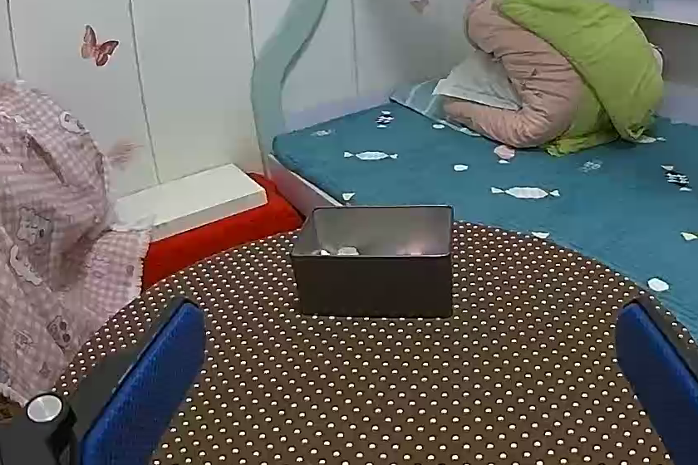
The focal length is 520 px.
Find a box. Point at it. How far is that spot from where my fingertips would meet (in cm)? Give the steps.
Where the fingertips would meet: at (413, 300), depth: about 12.9 cm
Box: at (373, 262), depth: about 43.3 cm
Ahead = object depth - fingertip depth = 43.3 - 12.9 = 30.4 cm
Right of the fingertips: about -3.2 cm
Down from the fingertips: about 5.2 cm
Straight-line distance = sqrt(ahead^2 + right^2 + down^2) = sqrt(30.4^2 + (-3.2)^2 + 5.2^2) = 31.0 cm
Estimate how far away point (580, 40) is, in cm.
145.1
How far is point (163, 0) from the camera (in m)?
1.427
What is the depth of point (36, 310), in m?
0.730
